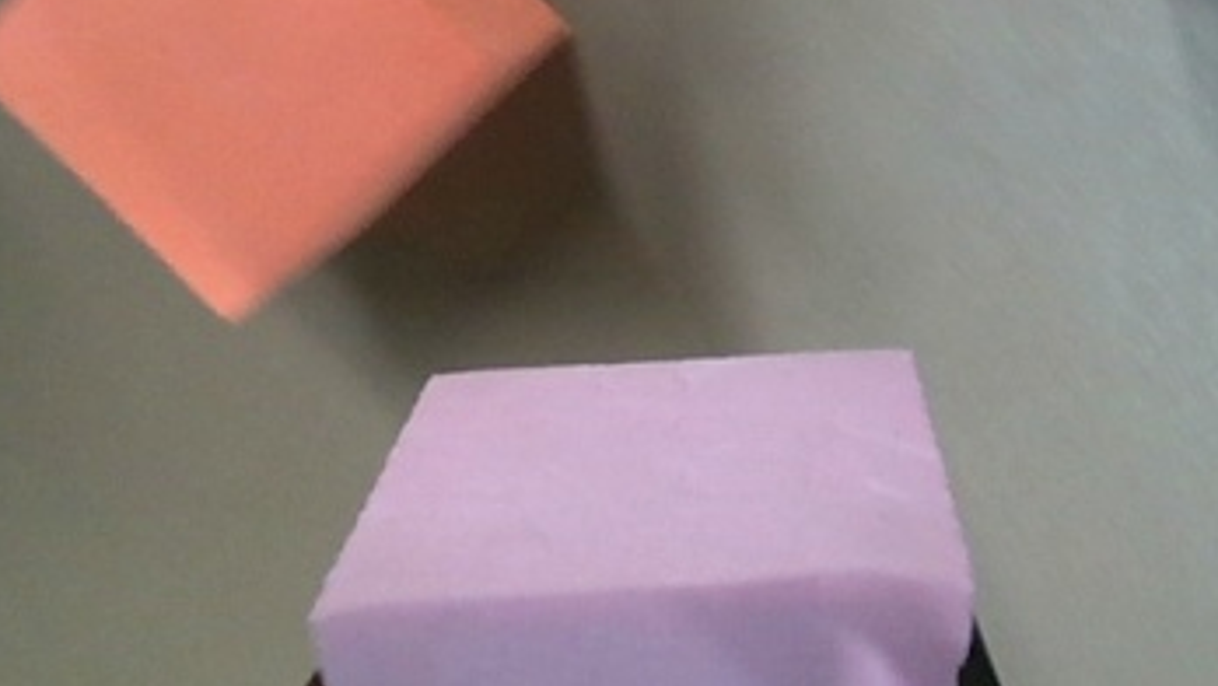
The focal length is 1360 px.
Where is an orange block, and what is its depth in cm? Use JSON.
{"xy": [264, 33], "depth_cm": 20.3}
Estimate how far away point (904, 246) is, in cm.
26.7
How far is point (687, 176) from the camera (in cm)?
26.7
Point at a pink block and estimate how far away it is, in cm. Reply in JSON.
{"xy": [645, 610], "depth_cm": 12.3}
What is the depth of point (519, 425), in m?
0.16
